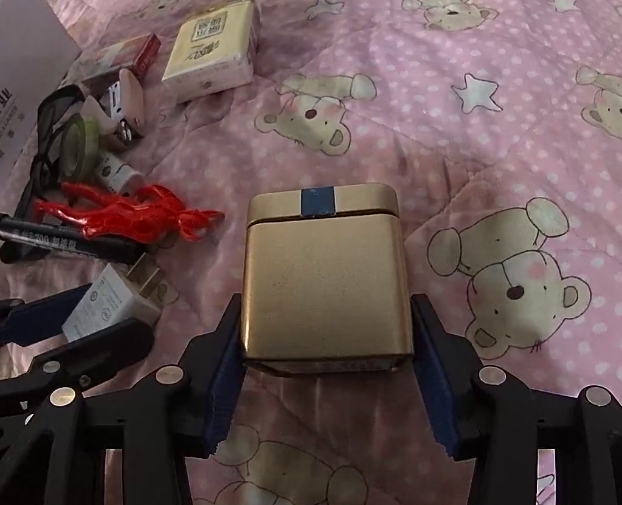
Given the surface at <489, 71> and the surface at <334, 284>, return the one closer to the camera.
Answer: the surface at <334, 284>
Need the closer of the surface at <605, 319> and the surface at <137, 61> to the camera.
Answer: the surface at <605, 319>
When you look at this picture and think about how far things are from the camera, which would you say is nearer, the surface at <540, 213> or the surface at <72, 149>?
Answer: the surface at <540, 213>
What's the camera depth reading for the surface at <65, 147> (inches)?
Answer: 8.1 inches
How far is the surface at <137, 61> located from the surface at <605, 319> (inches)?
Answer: 12.2 inches
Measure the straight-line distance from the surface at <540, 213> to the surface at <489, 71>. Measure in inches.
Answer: 3.5 inches
